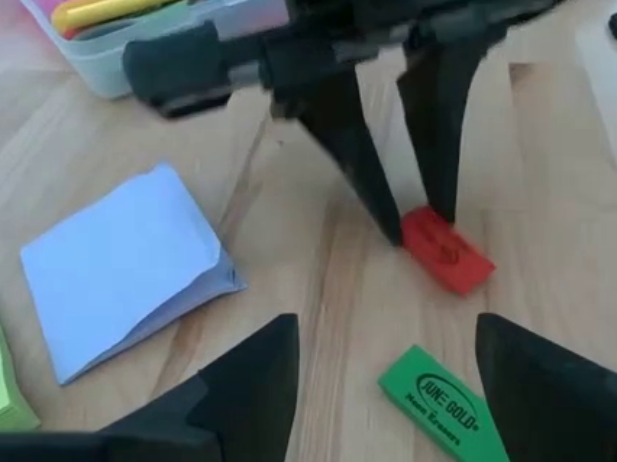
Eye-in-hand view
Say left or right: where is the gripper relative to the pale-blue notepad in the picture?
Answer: right
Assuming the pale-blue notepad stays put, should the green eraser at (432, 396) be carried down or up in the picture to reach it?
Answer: up
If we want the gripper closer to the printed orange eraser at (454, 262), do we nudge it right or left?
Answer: right
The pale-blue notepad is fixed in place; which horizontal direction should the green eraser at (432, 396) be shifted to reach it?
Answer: left
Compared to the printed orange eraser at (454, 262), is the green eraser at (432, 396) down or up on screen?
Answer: down
